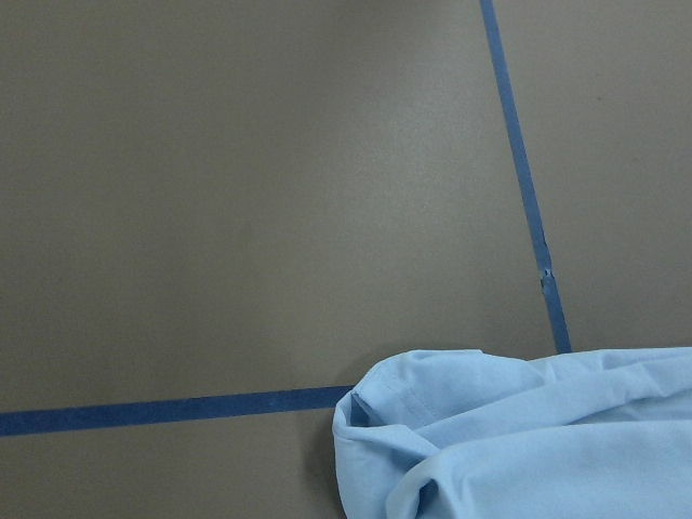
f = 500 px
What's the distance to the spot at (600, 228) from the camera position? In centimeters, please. 31.9
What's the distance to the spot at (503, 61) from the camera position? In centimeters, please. 34.3
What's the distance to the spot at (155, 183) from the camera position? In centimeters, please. 26.8
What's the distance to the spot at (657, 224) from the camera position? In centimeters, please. 33.0
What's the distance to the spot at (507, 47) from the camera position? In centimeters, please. 34.8
